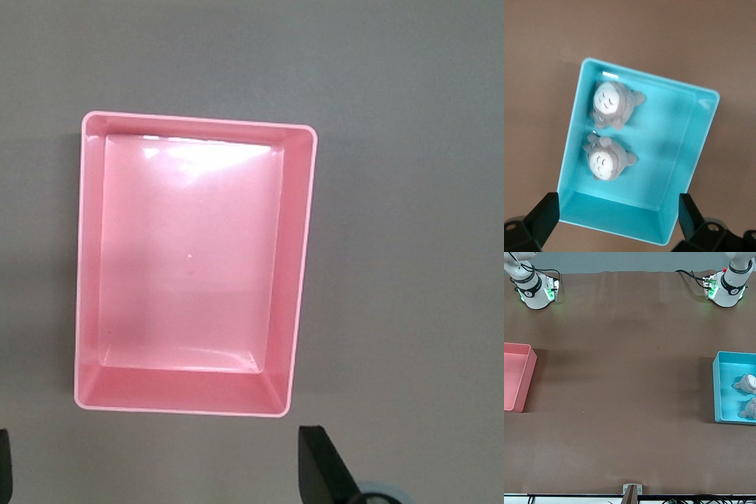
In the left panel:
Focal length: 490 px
Operator: The pink bin at (x=296, y=270), left of the hand or right of it?
Robot: right
Operator: How far must the end effector move forward until its tips are level with the pink bin at (x=296, y=270)?
Robot: 0.37 m
